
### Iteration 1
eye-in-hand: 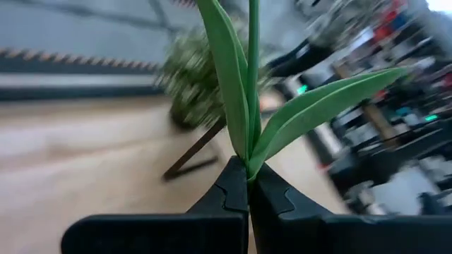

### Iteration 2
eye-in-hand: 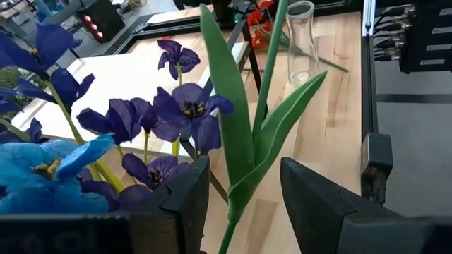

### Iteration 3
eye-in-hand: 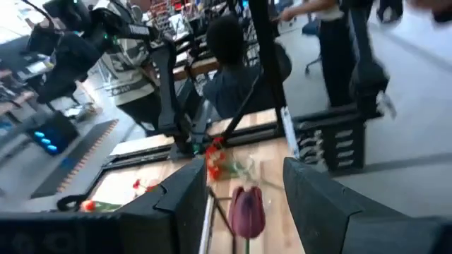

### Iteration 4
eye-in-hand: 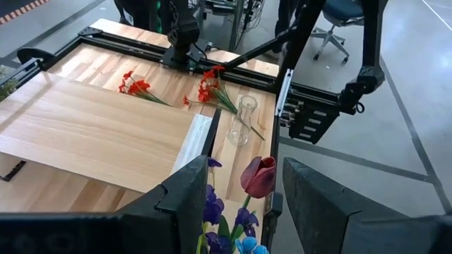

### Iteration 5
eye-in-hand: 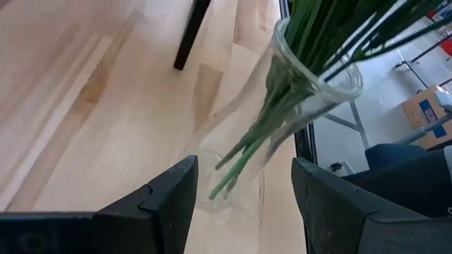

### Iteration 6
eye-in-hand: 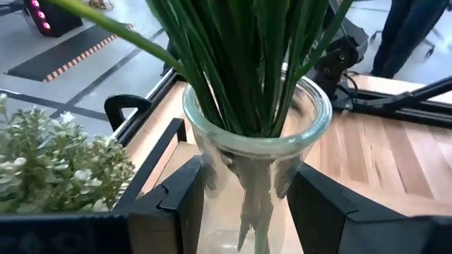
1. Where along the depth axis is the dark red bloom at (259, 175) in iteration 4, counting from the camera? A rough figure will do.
9 inches.
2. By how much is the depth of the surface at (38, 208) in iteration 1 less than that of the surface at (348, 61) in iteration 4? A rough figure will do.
98 inches.
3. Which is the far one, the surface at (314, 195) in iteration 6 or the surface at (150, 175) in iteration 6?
The surface at (150, 175) in iteration 6.
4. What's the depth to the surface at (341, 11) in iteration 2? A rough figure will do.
22 inches.
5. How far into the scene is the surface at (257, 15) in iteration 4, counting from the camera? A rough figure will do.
107 inches.
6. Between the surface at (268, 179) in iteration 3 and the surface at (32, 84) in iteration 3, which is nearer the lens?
The surface at (268, 179) in iteration 3.
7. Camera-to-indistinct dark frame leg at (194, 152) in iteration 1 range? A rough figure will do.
13 inches.
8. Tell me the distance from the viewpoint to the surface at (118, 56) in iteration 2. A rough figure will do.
17 inches.
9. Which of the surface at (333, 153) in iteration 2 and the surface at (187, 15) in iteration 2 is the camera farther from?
The surface at (187, 15) in iteration 2.
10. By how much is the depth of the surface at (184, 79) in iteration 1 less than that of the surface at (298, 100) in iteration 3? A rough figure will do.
81 inches.
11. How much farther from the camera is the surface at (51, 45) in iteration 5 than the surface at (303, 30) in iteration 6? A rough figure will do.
5 inches.
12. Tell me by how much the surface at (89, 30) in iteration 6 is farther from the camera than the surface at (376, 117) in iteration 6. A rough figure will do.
87 inches.
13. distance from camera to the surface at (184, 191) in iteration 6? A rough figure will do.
3 inches.
